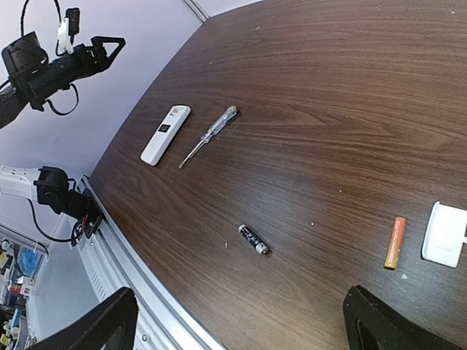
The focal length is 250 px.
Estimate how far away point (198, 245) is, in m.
0.296
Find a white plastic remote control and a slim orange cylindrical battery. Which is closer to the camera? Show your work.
White plastic remote control: at (176, 117), depth ≈ 45.7 cm
Slim orange cylindrical battery: at (399, 222), depth ≈ 17.4 cm
Comparison: 17.4 < 45.7
Answer: slim orange cylindrical battery
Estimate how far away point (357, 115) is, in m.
0.255
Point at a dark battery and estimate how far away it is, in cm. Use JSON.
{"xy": [246, 232], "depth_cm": 25.6}
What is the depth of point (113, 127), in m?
0.711
